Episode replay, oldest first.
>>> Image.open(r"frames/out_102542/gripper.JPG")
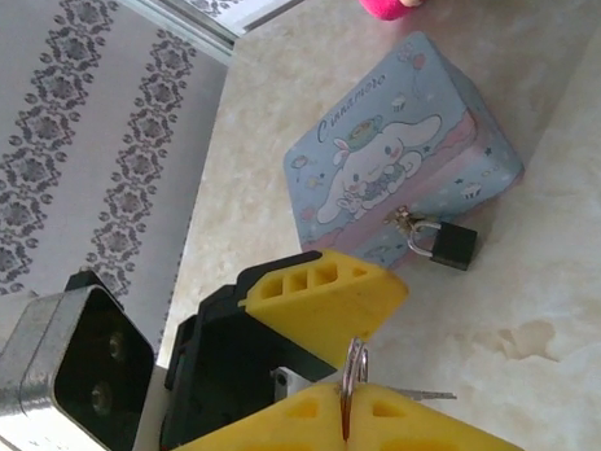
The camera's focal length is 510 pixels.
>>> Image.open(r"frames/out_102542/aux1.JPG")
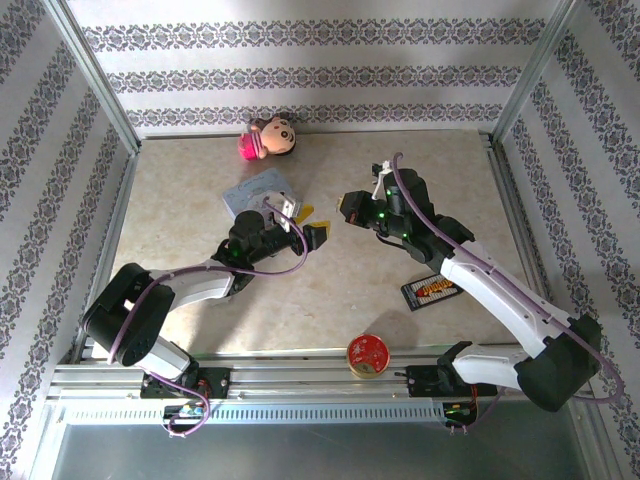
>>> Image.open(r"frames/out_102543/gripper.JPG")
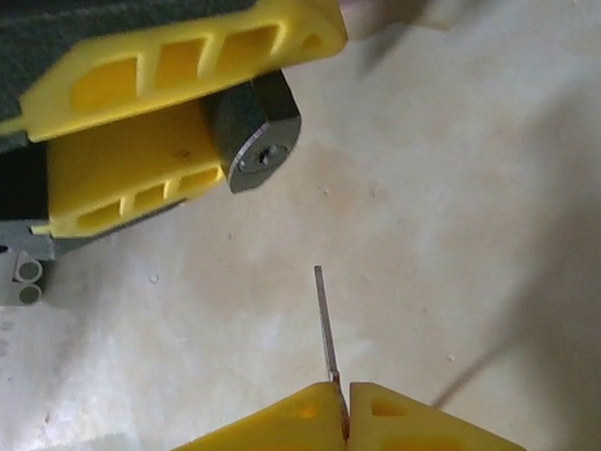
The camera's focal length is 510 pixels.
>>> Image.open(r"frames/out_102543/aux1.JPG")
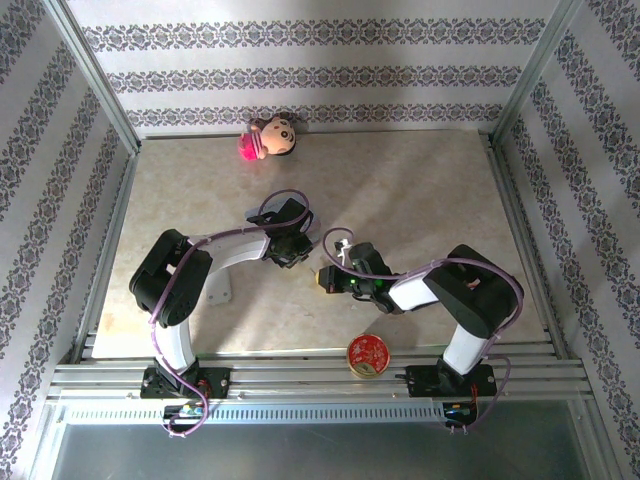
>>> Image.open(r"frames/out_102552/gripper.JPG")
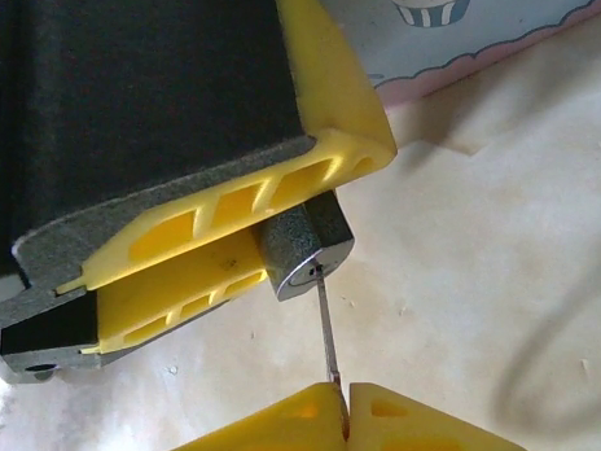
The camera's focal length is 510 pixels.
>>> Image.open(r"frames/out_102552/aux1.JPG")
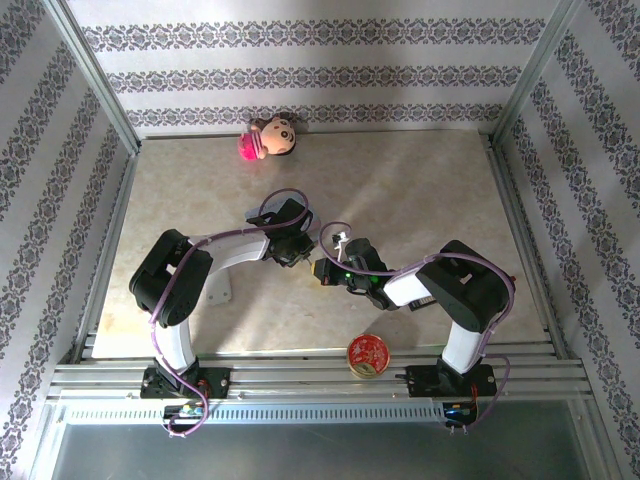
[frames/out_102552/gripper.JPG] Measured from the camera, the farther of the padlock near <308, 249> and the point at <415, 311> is the point at <415, 311>.
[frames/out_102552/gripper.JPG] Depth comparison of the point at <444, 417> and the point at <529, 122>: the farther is the point at <529, 122>.
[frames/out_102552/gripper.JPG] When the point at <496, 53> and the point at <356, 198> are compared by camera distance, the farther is the point at <356, 198>.
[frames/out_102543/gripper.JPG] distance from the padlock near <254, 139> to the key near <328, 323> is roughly 0.049 meters
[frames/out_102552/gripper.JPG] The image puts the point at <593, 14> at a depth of 0.099 meters.
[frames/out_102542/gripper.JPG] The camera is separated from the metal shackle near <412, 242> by 0.381 meters.
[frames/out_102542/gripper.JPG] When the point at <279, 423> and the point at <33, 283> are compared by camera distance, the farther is the point at <33, 283>.
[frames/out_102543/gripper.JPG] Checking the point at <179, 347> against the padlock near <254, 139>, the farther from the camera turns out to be the point at <179, 347>.
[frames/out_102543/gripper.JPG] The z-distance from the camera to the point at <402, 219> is 0.112 meters.
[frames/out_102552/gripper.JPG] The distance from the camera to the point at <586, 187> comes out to 0.095 meters.
